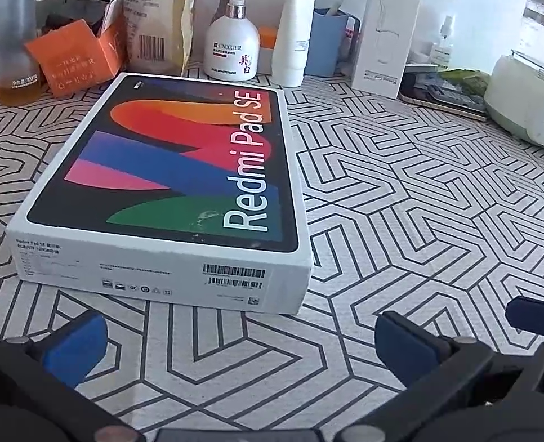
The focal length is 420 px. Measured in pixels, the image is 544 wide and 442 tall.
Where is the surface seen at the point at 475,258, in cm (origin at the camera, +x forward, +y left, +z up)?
(32.0, -16.9, -3.1)

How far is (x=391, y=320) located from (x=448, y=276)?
0.19m

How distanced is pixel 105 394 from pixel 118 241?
8.0 cm

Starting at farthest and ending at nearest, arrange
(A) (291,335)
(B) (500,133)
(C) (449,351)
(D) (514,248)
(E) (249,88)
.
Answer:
(B) (500,133) > (E) (249,88) > (D) (514,248) > (A) (291,335) > (C) (449,351)

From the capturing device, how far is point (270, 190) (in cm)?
27.3

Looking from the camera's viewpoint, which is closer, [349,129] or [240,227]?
[240,227]

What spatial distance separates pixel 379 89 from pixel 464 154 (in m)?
0.17

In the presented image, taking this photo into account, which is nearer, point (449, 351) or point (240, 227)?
point (449, 351)

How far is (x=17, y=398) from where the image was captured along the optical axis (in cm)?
6.9

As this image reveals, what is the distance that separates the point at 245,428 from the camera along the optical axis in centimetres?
18.4

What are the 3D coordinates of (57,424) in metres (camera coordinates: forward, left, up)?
(0.058, 0.036, -0.035)

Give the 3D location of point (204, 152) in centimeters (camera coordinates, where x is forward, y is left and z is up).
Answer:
(30.0, 4.8, 5.0)

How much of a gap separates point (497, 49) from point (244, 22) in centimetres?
50.2

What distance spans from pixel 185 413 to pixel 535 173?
0.53m

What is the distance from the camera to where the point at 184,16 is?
1.392 ft

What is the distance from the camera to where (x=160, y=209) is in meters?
0.24

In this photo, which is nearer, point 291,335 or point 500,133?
point 291,335

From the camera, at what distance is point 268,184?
0.28 m

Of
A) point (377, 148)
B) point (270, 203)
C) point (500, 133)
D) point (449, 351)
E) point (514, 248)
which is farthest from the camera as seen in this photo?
point (500, 133)

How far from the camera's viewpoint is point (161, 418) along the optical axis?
0.18m

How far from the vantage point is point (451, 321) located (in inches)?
10.26

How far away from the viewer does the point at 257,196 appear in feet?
0.87

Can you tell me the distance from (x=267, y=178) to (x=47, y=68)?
0.32 metres
